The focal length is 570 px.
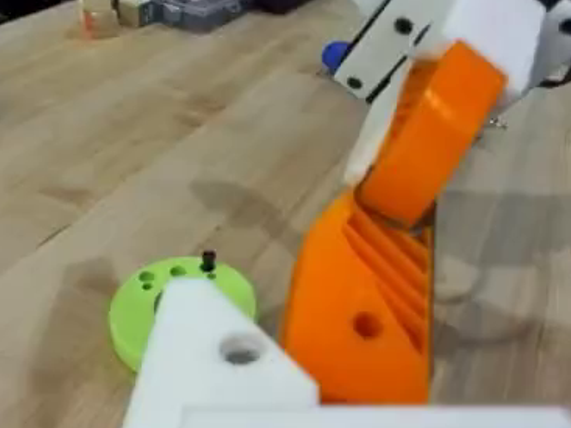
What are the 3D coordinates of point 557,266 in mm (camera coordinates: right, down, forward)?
(213, 41, 431)

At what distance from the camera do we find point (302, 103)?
1.984ft

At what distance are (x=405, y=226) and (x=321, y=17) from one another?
2.343 feet

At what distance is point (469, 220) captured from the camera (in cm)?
46.8

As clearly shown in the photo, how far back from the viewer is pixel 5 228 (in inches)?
16.28

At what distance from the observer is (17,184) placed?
45.3 cm

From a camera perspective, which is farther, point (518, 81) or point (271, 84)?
point (271, 84)

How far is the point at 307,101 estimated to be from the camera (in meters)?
0.606

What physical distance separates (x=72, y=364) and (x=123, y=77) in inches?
14.46

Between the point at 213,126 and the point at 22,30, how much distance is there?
0.300m

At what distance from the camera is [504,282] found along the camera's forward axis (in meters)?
0.414

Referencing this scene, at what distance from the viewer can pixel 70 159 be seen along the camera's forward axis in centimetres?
48.6

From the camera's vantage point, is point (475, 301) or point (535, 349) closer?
point (535, 349)

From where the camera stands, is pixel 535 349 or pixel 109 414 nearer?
pixel 109 414

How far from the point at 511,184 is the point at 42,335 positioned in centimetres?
40.5

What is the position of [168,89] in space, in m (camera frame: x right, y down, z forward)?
(-0.121, -0.130, 0.598)

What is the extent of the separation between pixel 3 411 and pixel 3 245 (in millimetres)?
134

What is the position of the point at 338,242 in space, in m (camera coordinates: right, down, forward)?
(0.014, 0.007, 0.144)

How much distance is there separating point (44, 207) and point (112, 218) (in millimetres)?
52

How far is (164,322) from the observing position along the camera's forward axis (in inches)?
5.28

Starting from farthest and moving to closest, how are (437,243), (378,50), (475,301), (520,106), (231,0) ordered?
1. (231,0)
2. (520,106)
3. (437,243)
4. (475,301)
5. (378,50)

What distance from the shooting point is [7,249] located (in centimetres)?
39.7

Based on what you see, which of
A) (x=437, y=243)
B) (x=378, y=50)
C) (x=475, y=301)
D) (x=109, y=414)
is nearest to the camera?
(x=378, y=50)
